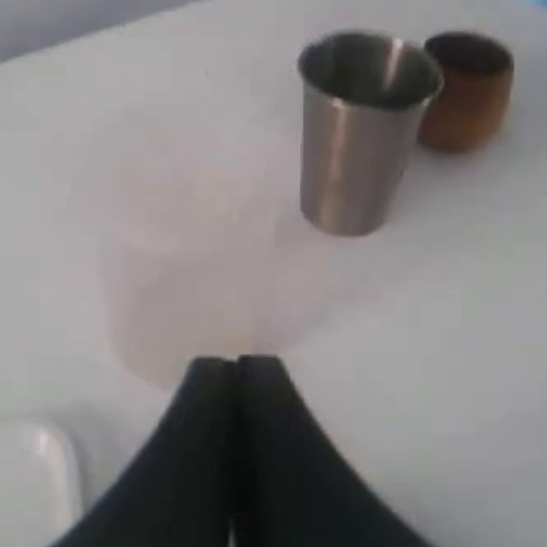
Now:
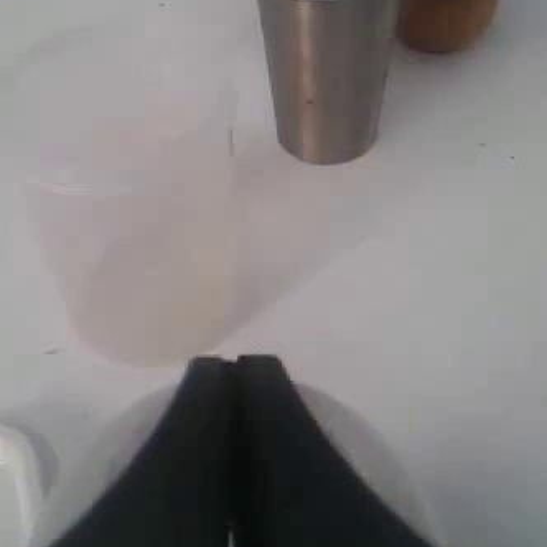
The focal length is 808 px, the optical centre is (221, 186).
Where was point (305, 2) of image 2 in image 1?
[344, 110]
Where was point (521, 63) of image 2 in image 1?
[514, 175]
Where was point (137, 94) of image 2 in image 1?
[203, 167]
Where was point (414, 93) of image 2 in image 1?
[420, 187]
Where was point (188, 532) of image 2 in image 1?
on the gripper
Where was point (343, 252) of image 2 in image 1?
[345, 319]
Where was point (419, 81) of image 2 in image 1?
[425, 177]
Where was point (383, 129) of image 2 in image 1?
[389, 215]
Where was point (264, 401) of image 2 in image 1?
on the gripper
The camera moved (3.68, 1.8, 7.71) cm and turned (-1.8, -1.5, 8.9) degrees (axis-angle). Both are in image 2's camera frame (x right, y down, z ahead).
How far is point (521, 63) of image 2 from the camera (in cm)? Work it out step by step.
Same point in image 1: (514, 175)
Lens distortion: small
With the camera's turn undone = (514, 175) rotated by (1.8, 1.5, -8.9) degrees = (531, 102)
Shift in y = 102 - 63 = 39 px
Pixels from centre = 102 - 186 = -84 px
Depth = (focal length * move down - pixels from centre * move ahead) / shift = (808 * 1.8 - (-84) * 7.71) / 39 = (1454.4 - (-647.64)) / 39 = 2102.04 / 39 = 53.9 cm
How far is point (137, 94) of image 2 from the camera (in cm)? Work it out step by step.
Same point in image 1: (203, 167)
Lens distortion: small
With the camera's turn undone = (203, 167) rotated by (1.8, 1.5, -8.9) degrees = (219, 143)
Shift in x = 219 - 137 = 82 px
Pixels from centre = 219 - 221 = -2 px
Depth = (focal length * move right - pixels from centre * move ahead) / shift = (808 * 3.68 - (-2) * 7.71) / 82 = (2973.44 - (-15.42)) / 82 = 2988.86 / 82 = 36.4 cm
